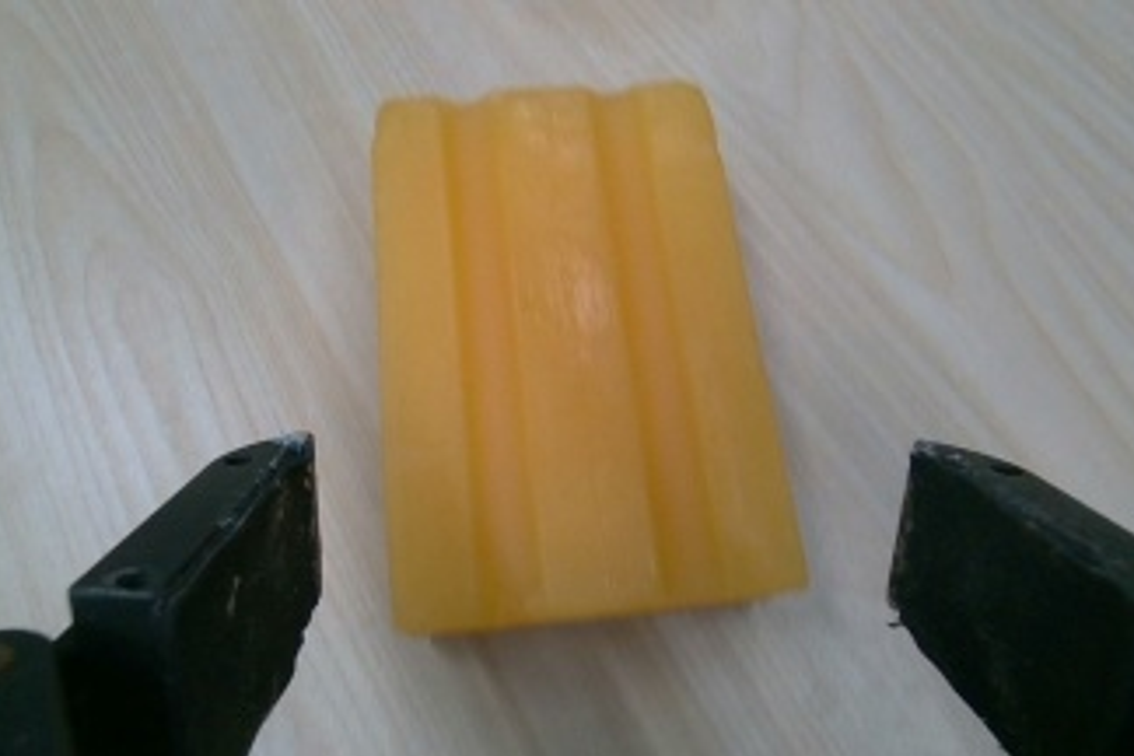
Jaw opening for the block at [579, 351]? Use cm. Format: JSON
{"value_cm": 7.1}
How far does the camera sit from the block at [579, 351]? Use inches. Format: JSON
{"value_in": 5.5}
